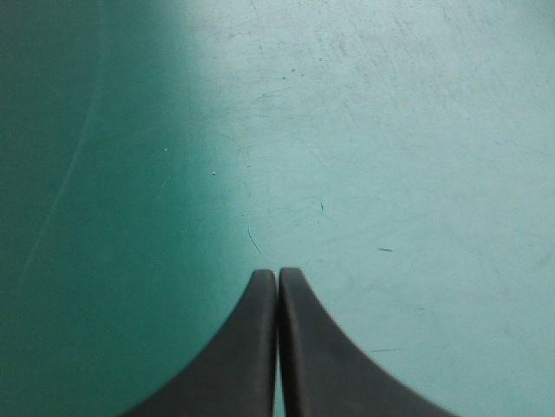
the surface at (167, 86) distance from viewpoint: 353 millimetres
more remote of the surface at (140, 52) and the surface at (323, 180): the surface at (140, 52)
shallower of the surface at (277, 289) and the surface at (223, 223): the surface at (277, 289)
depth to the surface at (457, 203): 300 millimetres
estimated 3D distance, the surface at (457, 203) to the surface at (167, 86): 240 millimetres
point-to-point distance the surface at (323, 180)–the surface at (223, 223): 78 millimetres
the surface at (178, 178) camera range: 301 millimetres
